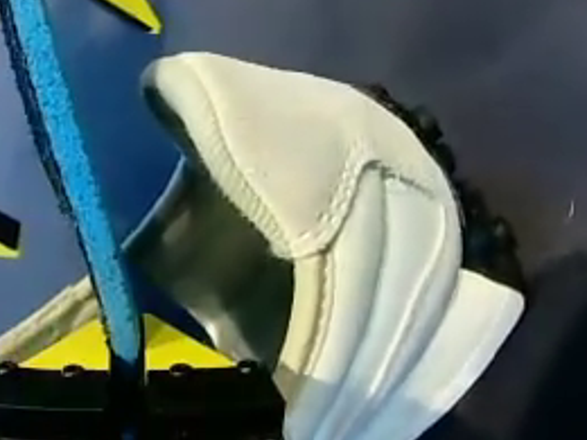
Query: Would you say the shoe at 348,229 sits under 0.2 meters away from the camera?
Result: yes
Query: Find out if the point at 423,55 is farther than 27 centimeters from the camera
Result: no
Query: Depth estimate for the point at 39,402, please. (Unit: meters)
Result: Its depth is about 0.066 meters.
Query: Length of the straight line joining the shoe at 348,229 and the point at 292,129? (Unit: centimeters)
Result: Around 2.1 centimeters.
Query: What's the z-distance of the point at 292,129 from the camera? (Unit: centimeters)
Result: Approximately 8.5 centimeters.
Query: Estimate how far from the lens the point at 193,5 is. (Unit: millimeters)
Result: Around 317 millimeters.
